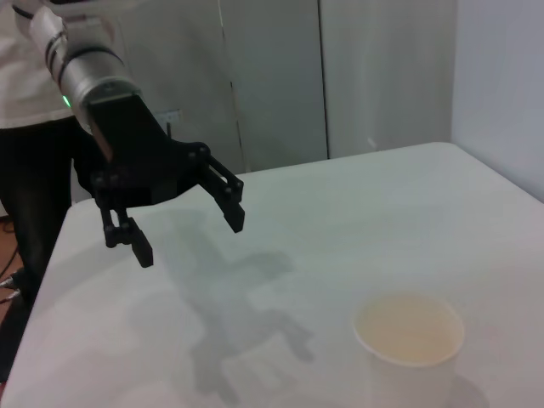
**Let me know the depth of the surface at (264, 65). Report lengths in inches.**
Around 58.0in.

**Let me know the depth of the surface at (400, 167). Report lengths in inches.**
Around 31.0in.

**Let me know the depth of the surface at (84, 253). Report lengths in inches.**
Around 24.9in.

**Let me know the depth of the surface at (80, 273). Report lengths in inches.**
Around 23.4in.

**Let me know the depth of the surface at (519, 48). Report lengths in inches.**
Around 25.8in.

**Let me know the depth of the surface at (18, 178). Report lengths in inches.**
Around 47.7in.

